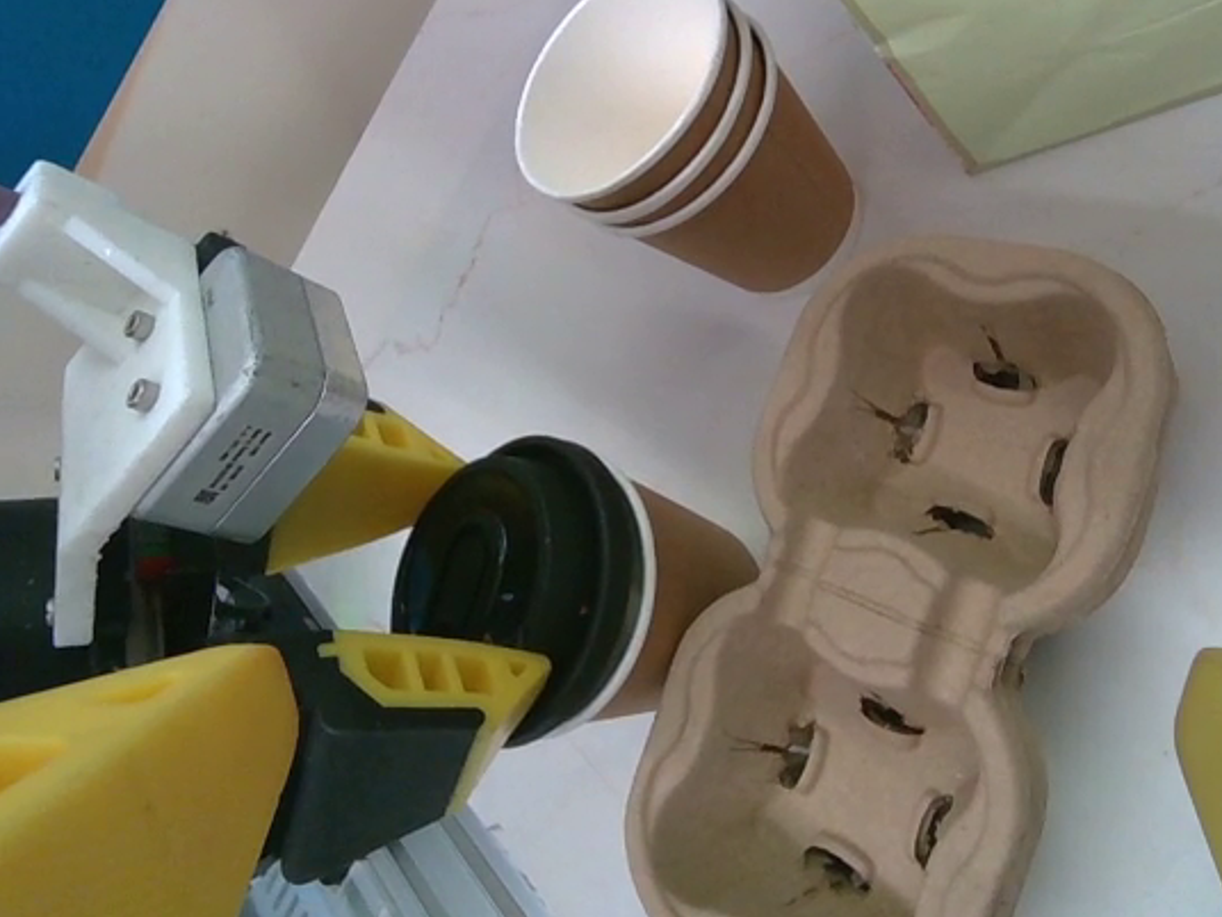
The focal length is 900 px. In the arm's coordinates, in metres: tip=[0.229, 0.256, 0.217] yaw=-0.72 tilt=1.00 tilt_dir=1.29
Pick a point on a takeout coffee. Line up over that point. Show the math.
Takeout coffee: pixel (571, 594)
Going straight down, the gripper lands at: (1136, 732)
Error right in the image: about -0.115 m
Error up in the image: about 0.034 m
Image right, in the arm's axes = (cos(yaw), sin(yaw)) = (cos(-0.72), sin(-0.72)) = (0.752, -0.659)
Image up, in the arm's axes = (-sin(yaw), cos(yaw)) = (0.659, 0.752)
Move = error right * image right + error up * image up = -0.115 * (0.752, -0.659) + 0.034 * (0.659, 0.752) = (-0.064, 0.101) m
Goal = tip + move = (0.229, 0.256) + (-0.064, 0.101) = (0.165, 0.357) m
Length of the move = sqrt((-0.064)^2 + 0.101^2) = 0.120 m
Lined up to begin with (within 0.02 m)? 0.120 >= 0.02, so no
